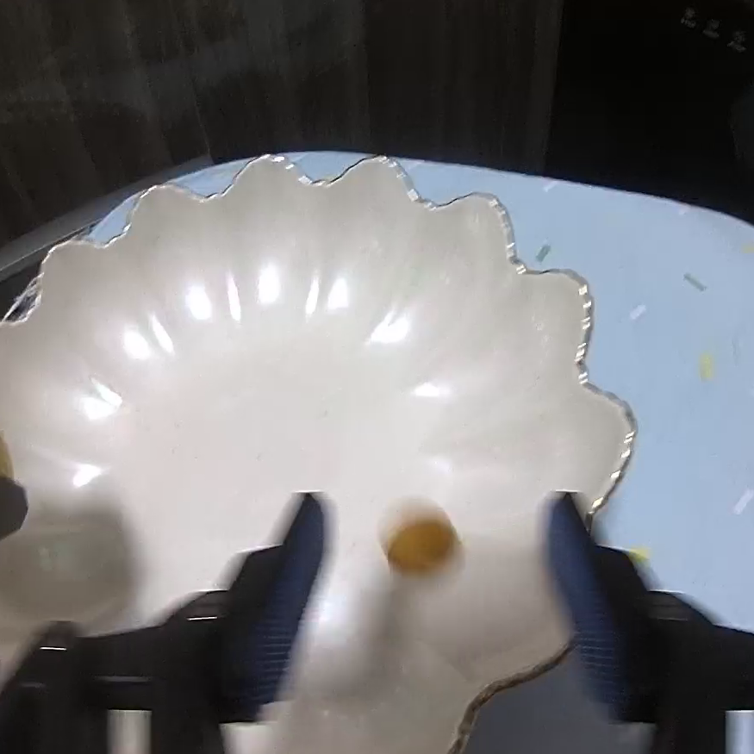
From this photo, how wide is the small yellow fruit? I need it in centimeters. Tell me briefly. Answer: That'd be about 3 centimeters.
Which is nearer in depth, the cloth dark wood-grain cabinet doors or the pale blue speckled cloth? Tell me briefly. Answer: The closer one is the pale blue speckled cloth.
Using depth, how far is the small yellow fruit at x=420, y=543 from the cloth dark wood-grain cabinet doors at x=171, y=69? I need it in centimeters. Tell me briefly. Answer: Best guess: 46 centimeters.
